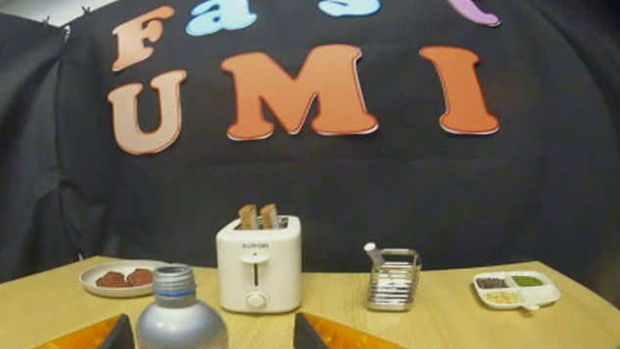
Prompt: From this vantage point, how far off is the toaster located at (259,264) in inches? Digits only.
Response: 19.1

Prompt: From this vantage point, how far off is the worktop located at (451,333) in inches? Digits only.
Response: 14.2

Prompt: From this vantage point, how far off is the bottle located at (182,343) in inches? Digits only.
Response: 7.0

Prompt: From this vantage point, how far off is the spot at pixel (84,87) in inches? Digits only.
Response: 36.3

